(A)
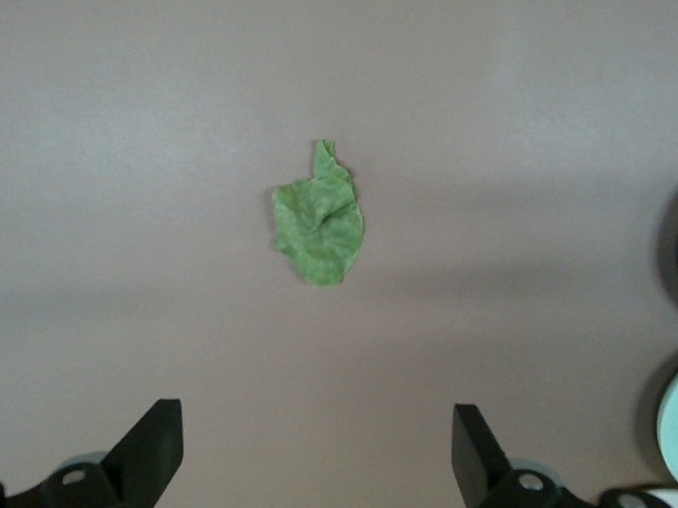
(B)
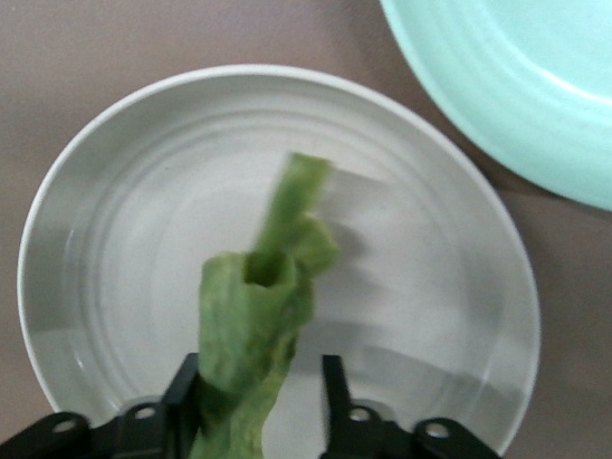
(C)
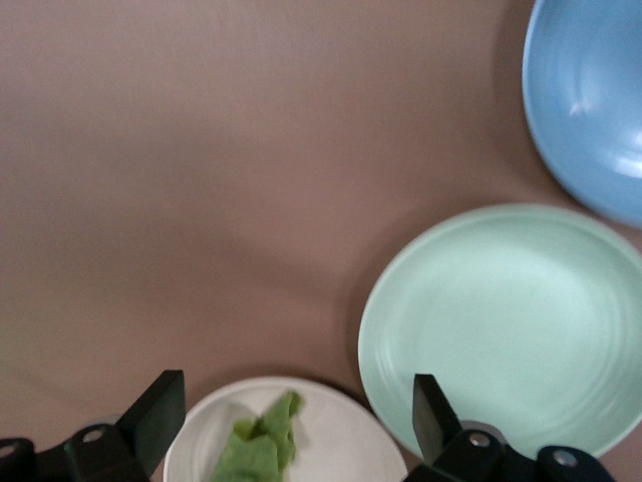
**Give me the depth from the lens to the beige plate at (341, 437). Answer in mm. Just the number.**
309

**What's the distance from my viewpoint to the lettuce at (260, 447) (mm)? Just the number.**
306

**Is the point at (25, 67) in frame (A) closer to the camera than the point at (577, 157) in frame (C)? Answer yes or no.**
No

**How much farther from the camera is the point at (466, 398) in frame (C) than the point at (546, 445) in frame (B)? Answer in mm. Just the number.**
104

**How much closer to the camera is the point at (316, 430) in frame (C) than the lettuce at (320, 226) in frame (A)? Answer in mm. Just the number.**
169

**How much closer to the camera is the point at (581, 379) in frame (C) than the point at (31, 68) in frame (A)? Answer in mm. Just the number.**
185

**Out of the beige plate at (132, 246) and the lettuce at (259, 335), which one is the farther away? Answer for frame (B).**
beige plate

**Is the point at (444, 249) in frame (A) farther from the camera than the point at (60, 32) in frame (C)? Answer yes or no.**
Yes

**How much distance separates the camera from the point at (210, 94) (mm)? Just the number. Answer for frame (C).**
274

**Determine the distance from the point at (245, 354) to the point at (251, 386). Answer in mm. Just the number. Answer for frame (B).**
14

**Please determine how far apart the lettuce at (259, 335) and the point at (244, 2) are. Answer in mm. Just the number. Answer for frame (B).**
112

